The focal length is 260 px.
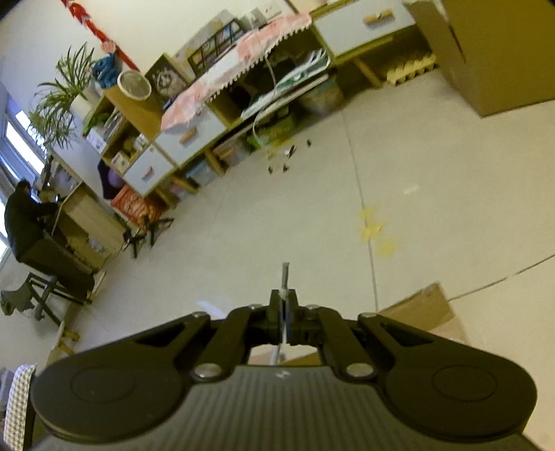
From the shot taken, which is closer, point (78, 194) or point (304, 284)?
point (304, 284)

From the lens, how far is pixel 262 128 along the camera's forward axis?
3.858 ft

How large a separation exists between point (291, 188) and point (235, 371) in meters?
0.786

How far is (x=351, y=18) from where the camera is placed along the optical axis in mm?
691

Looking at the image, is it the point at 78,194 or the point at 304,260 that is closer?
the point at 304,260

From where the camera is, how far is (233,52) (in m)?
0.889

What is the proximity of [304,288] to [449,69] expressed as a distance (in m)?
0.772

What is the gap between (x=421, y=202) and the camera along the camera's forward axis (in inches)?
18.59

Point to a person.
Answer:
[24,219]

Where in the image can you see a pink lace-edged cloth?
(239, 69)

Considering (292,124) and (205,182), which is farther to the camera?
(205,182)

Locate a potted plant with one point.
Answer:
(59, 101)

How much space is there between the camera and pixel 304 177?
2.675 feet

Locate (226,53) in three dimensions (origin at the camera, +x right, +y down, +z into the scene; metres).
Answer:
(-0.277, -0.834, 0.969)

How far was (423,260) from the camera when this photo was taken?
1.297 ft

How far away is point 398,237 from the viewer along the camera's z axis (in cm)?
45.7

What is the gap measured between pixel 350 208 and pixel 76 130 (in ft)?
5.964

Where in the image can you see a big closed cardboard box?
(493, 56)

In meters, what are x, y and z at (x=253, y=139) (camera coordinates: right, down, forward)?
(-0.165, -0.464, 1.232)

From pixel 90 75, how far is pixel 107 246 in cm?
150.4

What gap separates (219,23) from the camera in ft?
3.084
